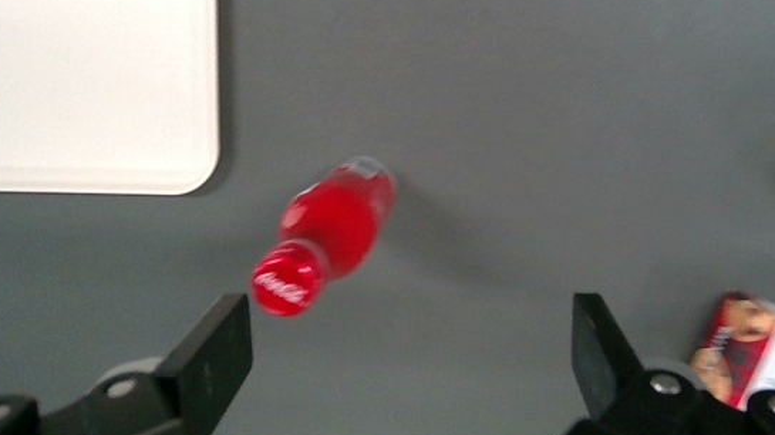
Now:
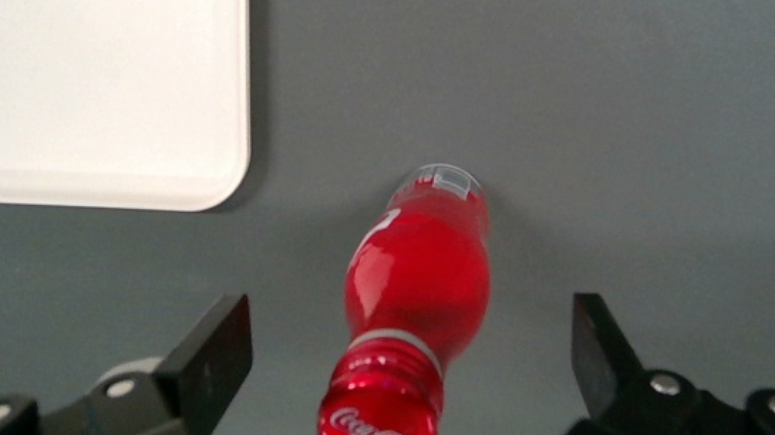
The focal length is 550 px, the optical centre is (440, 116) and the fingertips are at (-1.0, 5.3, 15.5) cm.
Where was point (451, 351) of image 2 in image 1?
[339, 265]
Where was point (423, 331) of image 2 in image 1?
[321, 244]
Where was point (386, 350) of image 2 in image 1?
[295, 246]
